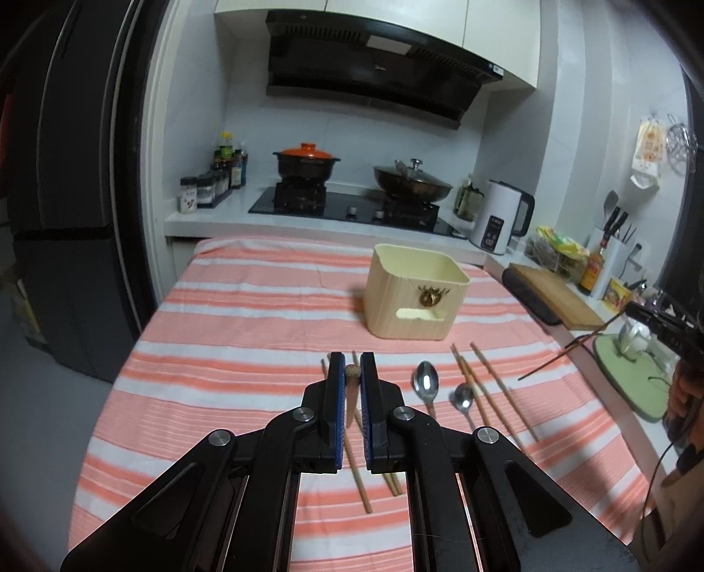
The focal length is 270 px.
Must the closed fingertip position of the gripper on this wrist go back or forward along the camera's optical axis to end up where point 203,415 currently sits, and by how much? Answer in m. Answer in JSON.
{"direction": "forward", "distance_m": 0.150}

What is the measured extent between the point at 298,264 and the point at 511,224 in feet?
2.367

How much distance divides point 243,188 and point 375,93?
71.6 centimetres

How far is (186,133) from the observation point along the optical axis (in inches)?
25.83

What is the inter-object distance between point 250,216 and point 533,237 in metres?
1.058

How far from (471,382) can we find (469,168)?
1.255m

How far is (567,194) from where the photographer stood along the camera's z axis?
2.734ft

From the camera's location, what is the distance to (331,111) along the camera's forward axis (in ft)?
3.449

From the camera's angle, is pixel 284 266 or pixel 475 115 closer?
pixel 284 266

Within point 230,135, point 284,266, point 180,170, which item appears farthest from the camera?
point 230,135

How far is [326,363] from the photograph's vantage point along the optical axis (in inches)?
15.79

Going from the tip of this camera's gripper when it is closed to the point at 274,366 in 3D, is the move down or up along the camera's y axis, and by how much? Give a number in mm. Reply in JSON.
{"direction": "down", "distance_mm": 75}

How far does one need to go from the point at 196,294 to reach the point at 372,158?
3.440ft

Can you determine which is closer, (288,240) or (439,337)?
(439,337)

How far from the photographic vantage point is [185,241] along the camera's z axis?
70.5 cm

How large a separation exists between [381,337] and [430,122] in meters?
1.166

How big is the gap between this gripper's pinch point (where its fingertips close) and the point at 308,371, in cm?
27.1

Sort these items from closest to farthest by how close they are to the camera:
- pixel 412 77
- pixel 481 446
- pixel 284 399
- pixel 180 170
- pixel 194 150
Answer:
pixel 481 446
pixel 284 399
pixel 180 170
pixel 194 150
pixel 412 77

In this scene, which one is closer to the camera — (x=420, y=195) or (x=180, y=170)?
(x=180, y=170)

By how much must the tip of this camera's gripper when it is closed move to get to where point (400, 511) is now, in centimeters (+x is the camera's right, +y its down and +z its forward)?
(5.5, 20.4, 8.9)

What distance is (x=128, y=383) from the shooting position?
276mm

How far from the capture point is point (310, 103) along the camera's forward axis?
3.329 ft

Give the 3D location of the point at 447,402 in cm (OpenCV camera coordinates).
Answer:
(14.7, 16.8, 36.6)

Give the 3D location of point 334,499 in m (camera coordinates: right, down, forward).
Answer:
(-0.016, 0.221, 0.226)

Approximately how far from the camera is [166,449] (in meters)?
0.222

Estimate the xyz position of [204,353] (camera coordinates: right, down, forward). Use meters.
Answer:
(-0.218, 0.094, 0.360)

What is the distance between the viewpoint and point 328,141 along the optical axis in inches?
44.36
